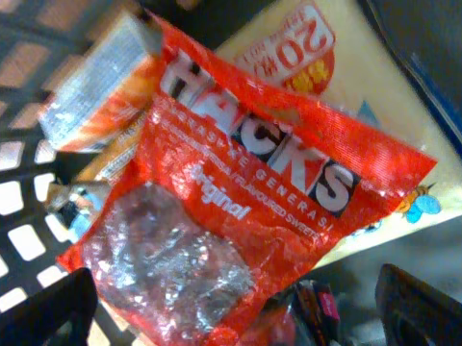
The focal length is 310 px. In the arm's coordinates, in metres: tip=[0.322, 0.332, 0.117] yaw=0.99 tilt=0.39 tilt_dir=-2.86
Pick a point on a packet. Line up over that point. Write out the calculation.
Packet: at (267, 174)
Where the gripper would land: (260, 243)
Gap right in the picture ≈ 0.002 m
Gap up in the picture ≈ 0.029 m
Picture right, in the arm's axes = (cos(yaw), sin(yaw)) = (cos(0.99), sin(0.99)) = (0.549, 0.836)
Picture up, in the arm's axes = (-sin(yaw), cos(yaw)) = (-0.836, 0.549)
Move = gap right * picture right + gap up * picture up = 0.002 * (0.549, 0.836) + 0.029 * (-0.836, 0.549) = (-0.023, 0.018) m
New position = tip + move = (0.322, 0.332) + (-0.023, 0.018) = (0.299, 0.350) m
Length of the move = sqrt((-0.023)^2 + 0.018^2) = 0.029 m
Lined up before the move (within 0.02 m)? 0.029 >= 0.02, so no
